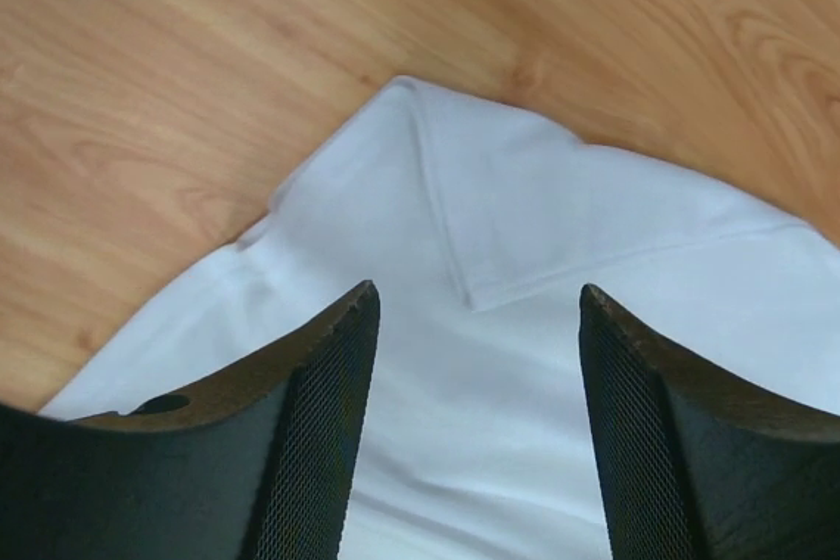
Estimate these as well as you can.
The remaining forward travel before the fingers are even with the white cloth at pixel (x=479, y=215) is 10cm.
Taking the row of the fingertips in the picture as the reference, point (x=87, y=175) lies above it.
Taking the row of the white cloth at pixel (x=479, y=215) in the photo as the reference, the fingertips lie below it.
